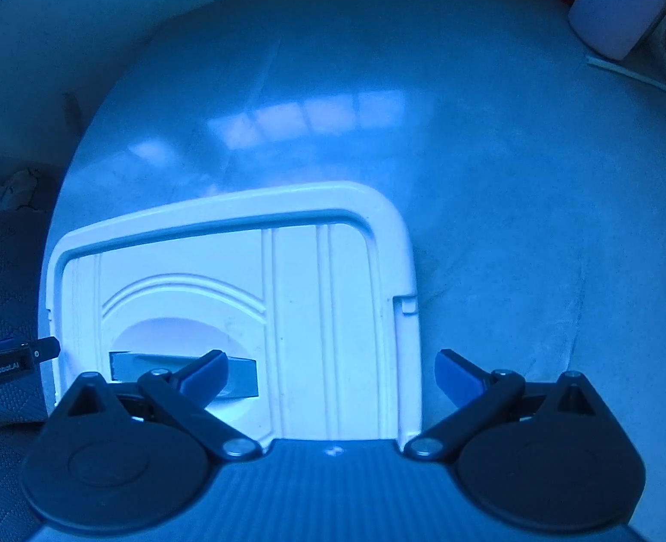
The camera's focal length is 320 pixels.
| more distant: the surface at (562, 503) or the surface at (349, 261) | the surface at (349, 261) |
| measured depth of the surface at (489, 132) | 196mm |
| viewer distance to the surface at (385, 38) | 218mm |
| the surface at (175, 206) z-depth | 199mm |
